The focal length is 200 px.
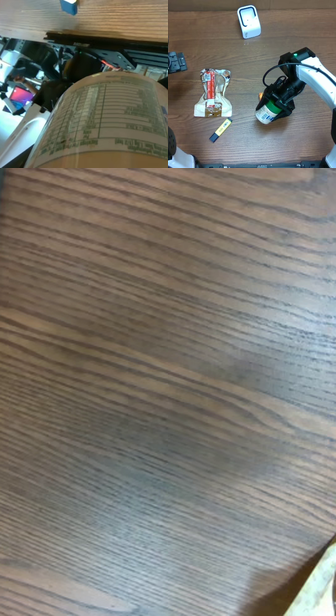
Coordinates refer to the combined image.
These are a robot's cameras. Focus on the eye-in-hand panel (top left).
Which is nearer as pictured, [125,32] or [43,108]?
[125,32]

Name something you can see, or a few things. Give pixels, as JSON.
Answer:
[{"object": "jar", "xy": [113, 131]}]

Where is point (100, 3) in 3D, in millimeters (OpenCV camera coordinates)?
(23, -111, 277)

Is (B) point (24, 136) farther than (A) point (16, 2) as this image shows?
No

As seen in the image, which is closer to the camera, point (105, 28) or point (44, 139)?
point (44, 139)

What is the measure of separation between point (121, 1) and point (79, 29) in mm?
167

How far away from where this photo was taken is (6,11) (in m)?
0.52

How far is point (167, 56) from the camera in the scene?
28.8 centimetres

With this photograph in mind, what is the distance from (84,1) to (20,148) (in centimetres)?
27.0

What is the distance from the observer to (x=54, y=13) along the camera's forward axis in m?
0.39

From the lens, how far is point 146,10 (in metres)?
0.24

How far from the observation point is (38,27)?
522 mm

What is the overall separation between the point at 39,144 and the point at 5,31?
756 millimetres

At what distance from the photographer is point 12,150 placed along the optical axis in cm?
36.8

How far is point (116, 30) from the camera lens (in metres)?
0.33

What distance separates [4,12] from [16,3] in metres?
0.11

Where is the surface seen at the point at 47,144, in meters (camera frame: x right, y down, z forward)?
(-0.012, 0.021, 0.073)

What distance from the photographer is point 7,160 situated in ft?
1.20
